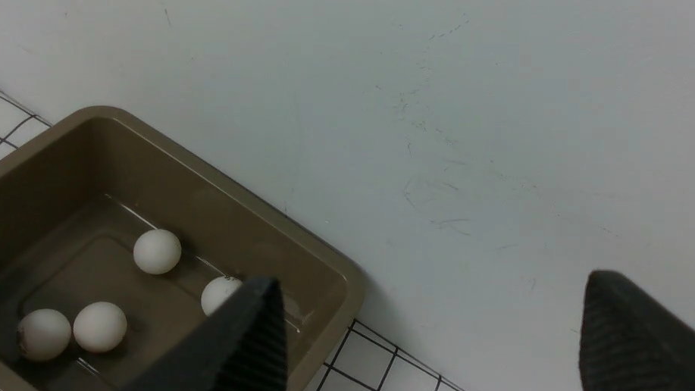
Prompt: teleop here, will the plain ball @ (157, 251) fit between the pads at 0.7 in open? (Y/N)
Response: N

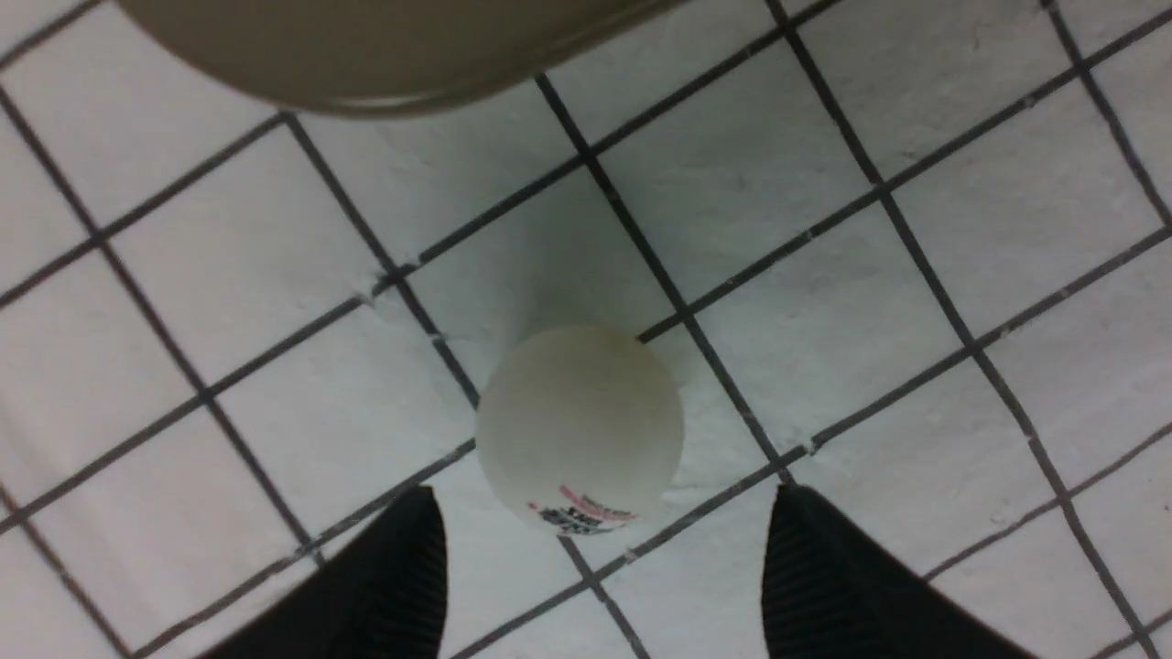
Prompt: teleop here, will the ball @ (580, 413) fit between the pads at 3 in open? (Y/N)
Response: Y

